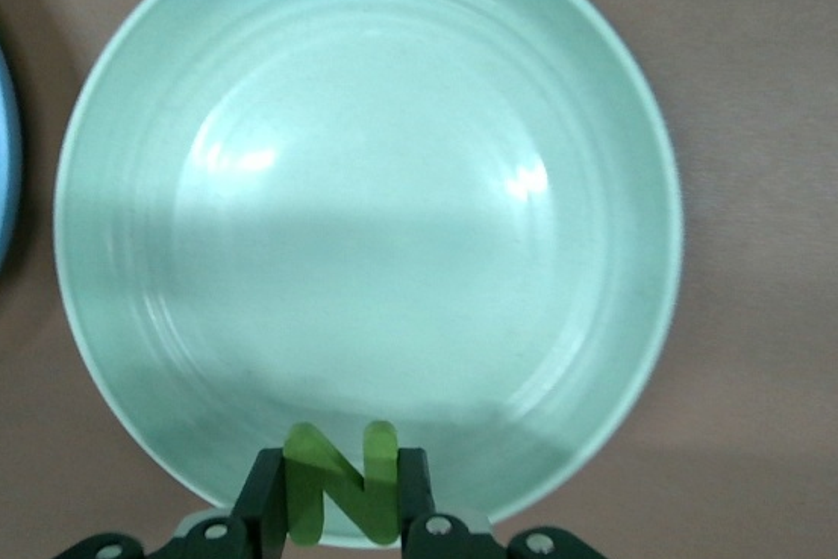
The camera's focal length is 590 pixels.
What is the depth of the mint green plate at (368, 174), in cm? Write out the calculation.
True size ≈ 19.8 cm
Opposite edges: (56, 192), (681, 227)
Apparent size = √((681 − 56)² + (227 − 192)²) = 626 px
Distance = focal length × true size / apparent size = 590 × 19.8 / 626 = 18.7 cm
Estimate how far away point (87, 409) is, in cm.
23.8
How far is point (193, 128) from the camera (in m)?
0.21
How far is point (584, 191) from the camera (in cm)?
18.6
